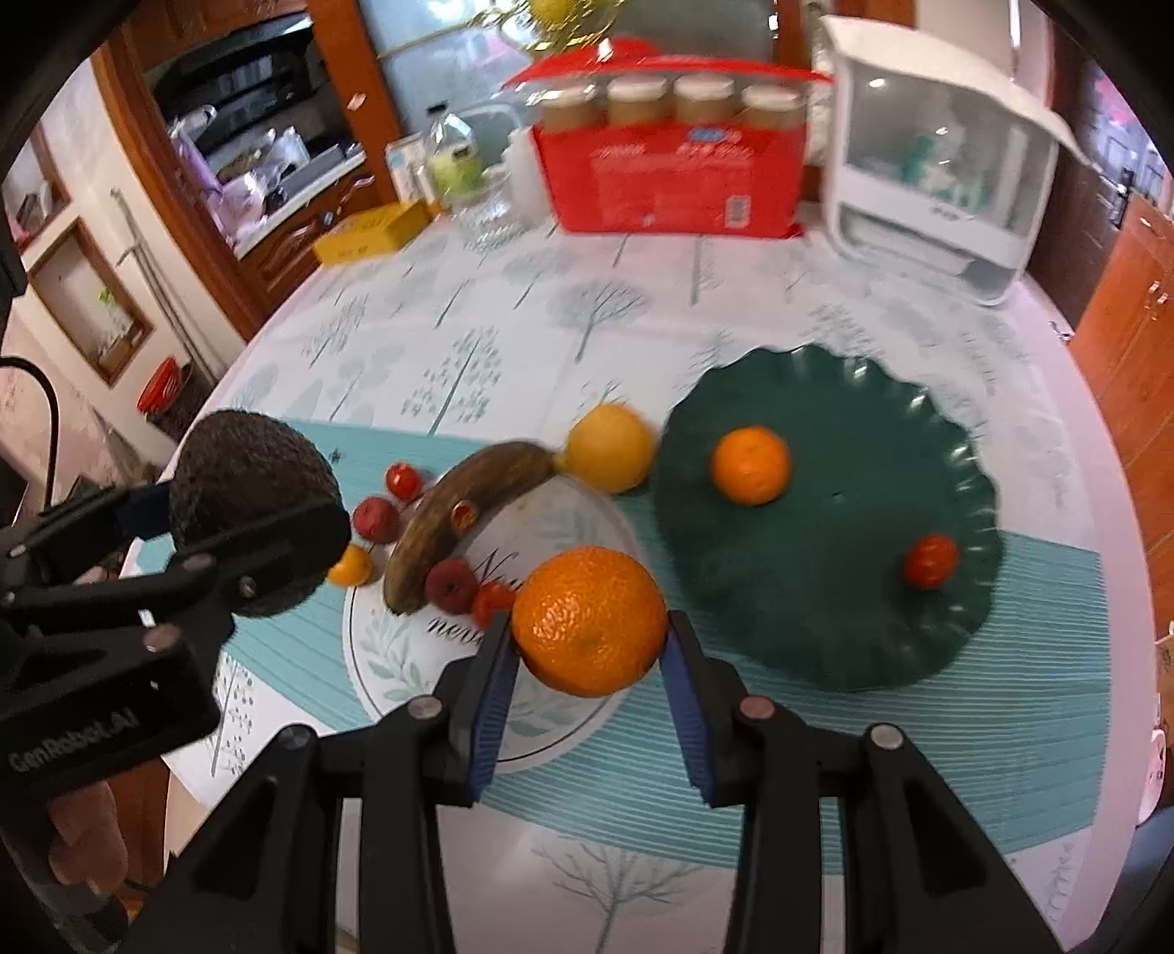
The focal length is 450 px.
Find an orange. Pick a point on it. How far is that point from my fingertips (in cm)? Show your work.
Where the fingertips would meet: pixel (592, 628), depth: about 12.9 cm
Orange: pixel (588, 614), depth: about 10.3 cm
Forward = object depth - fingertip depth = 10.3 - 12.9 = -2.6 cm
Right of the fingertips: about -0.1 cm
Down from the fingertips: about -1.1 cm
Straight-line distance = sqrt(forward^2 + right^2 + down^2) = sqrt((-2.6)^2 + (-0.1)^2 + (-1.1)^2) = 2.8 cm
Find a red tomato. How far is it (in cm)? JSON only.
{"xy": [931, 561], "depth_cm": 19.7}
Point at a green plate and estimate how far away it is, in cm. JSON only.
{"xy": [800, 581], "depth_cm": 23.0}
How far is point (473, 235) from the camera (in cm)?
48.1
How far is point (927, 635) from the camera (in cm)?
18.8
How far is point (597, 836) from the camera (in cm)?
18.7
